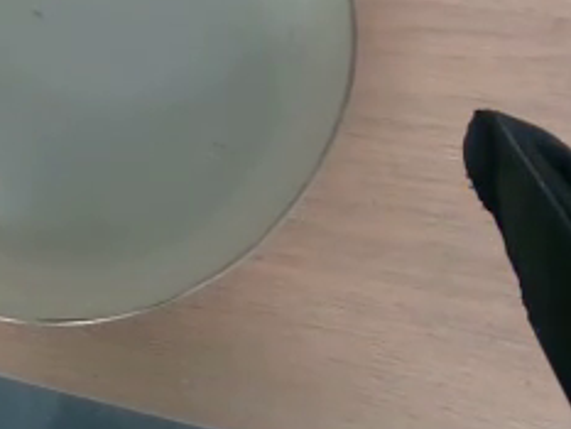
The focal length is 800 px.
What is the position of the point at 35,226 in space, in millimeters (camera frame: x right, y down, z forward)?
(-68, 4, 212)

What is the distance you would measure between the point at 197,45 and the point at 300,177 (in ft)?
0.167

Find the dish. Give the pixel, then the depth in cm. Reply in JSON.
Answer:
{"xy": [72, 42], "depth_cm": 22.5}

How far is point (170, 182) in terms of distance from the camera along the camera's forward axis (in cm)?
21.6

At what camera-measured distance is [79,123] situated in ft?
0.715

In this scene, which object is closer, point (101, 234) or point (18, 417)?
point (101, 234)

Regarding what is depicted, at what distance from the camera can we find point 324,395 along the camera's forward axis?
0.207 metres

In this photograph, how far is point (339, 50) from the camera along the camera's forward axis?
218 millimetres

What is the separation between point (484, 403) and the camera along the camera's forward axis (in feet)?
0.682

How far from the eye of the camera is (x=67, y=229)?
21.2cm

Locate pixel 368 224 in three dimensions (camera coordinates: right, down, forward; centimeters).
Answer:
(2.0, 0.2, 21.7)

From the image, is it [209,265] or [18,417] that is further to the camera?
[18,417]

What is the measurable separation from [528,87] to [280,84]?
6.4 centimetres

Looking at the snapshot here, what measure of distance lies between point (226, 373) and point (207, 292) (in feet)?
0.069

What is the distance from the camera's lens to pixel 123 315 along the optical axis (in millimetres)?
197

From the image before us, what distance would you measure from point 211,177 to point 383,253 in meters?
0.048

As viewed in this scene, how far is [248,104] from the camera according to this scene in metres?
0.221
